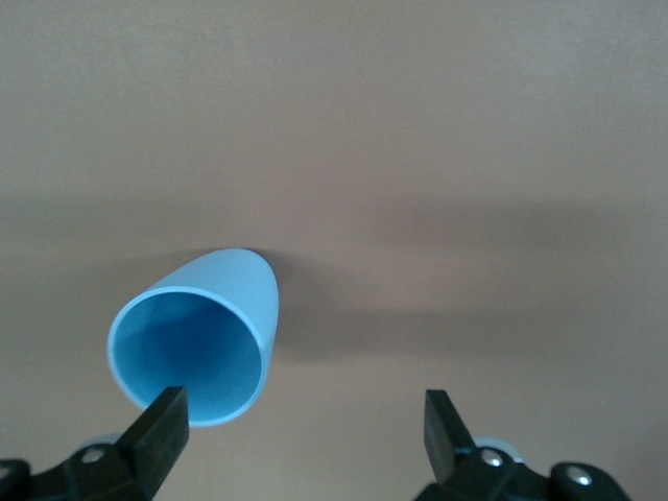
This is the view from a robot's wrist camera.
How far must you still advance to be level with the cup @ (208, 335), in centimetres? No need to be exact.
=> Approximately 10 cm.
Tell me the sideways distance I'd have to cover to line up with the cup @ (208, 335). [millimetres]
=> Probably 72 mm left.
